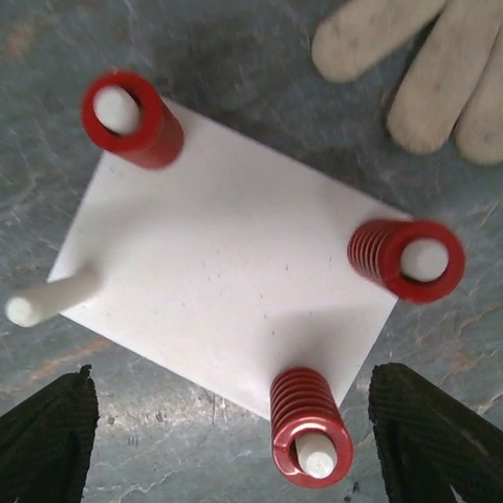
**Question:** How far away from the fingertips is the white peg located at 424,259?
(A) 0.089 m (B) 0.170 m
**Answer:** A

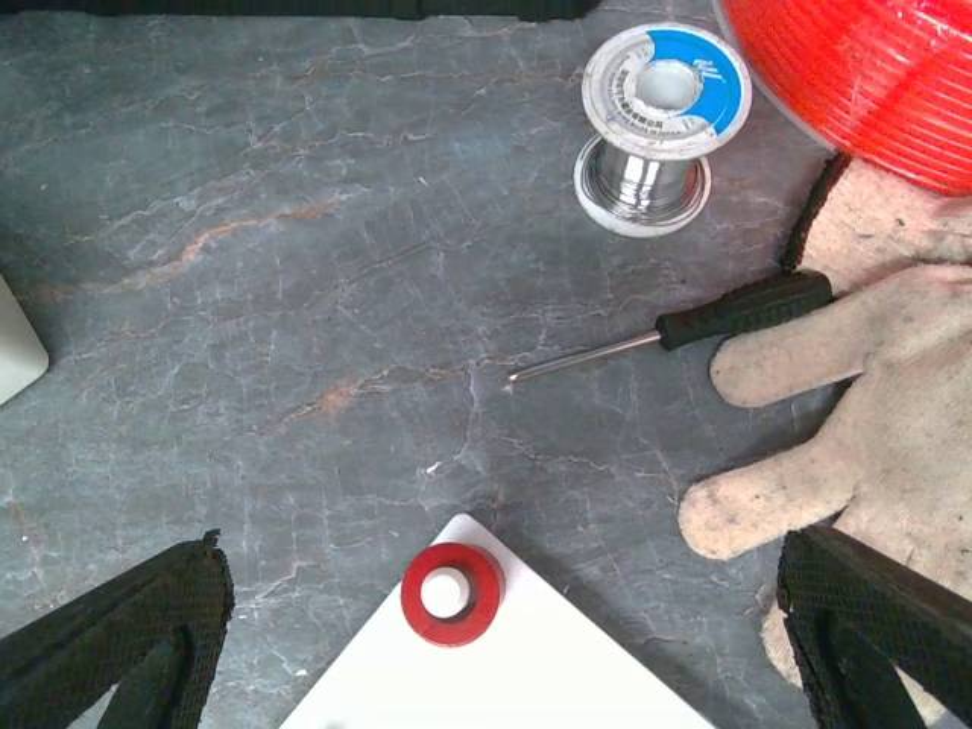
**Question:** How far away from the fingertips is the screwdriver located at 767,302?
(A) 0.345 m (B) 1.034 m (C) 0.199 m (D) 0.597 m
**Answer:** C

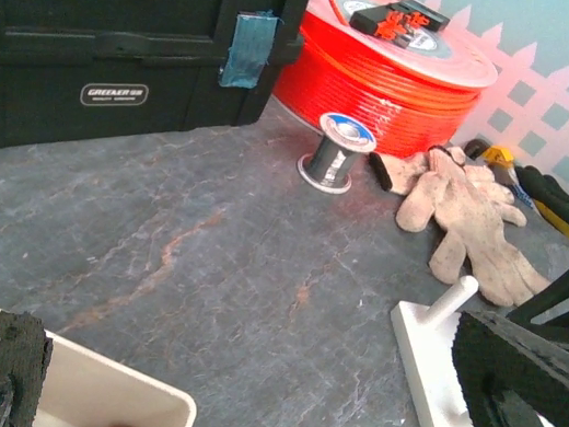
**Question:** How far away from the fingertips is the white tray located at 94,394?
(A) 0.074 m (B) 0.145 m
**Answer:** B

